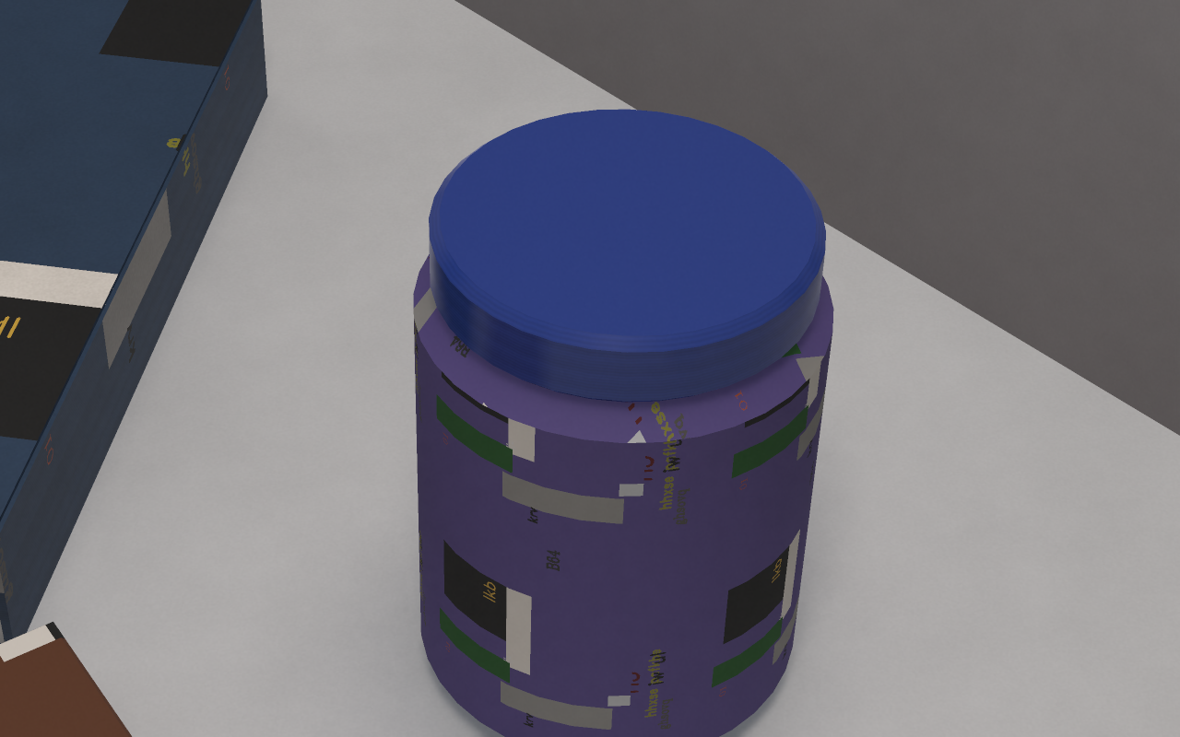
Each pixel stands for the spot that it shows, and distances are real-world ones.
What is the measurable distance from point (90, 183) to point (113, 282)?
39mm

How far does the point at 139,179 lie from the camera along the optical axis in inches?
22.03

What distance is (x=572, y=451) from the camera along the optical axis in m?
0.412

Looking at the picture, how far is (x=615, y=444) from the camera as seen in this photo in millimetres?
409

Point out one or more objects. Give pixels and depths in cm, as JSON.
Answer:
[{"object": "jar", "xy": [617, 425], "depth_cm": 40.9}]

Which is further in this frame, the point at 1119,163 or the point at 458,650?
the point at 1119,163

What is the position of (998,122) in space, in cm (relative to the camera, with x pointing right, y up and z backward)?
(13.7, 8.3, -79.0)

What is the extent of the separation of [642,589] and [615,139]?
0.085 m

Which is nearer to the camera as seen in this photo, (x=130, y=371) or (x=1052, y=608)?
(x=1052, y=608)

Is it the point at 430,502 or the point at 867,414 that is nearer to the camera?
the point at 430,502

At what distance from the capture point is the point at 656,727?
18.09 inches

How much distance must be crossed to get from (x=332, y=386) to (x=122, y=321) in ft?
0.171

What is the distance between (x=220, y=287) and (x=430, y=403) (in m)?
0.165

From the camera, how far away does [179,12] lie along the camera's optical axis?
24.25 inches

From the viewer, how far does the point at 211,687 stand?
1.587 feet

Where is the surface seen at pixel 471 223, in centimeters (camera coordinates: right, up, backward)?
(-2.1, 2.6, -42.3)

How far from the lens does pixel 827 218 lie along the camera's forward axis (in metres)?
0.876

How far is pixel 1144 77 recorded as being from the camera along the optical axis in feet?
2.413
